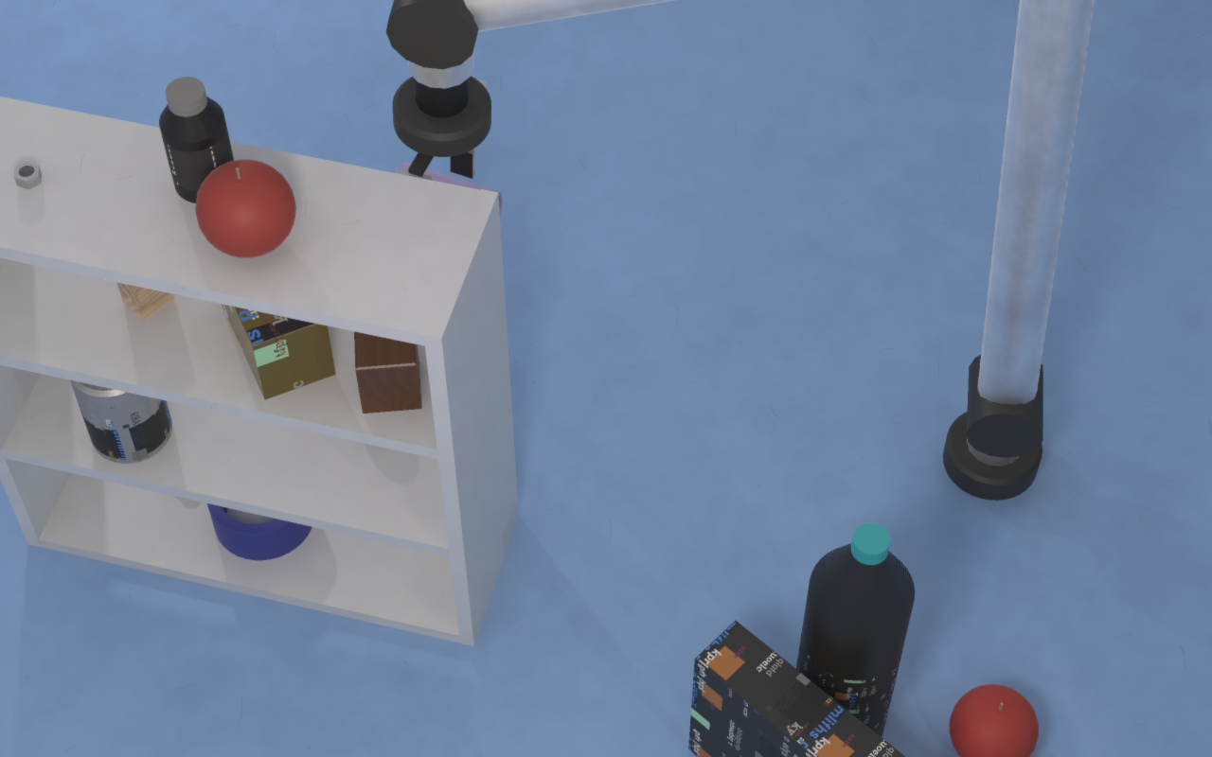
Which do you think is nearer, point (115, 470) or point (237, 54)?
point (115, 470)

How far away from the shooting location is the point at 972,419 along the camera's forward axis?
1956mm

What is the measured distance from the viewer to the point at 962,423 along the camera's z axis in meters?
2.06

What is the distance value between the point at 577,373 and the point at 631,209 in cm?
23.3

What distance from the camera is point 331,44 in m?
2.43

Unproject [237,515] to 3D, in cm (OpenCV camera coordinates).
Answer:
(-36.1, 13.4, 201.6)

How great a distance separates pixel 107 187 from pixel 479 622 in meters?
0.56

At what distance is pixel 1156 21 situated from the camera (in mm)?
2449

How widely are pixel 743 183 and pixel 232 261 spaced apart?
32.57 inches

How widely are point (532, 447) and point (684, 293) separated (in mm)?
254

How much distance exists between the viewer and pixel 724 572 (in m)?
1.99

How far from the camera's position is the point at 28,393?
1910 mm

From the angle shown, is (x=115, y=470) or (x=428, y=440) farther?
(x=115, y=470)

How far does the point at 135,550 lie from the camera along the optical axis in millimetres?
1992

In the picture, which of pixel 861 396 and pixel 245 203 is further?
pixel 861 396

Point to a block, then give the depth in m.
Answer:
(386,374), 1.670 m

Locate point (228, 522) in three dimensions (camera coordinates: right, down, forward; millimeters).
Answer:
(-358, 137, 1954)

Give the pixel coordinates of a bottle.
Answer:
(857, 624)

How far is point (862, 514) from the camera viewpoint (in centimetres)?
203.3
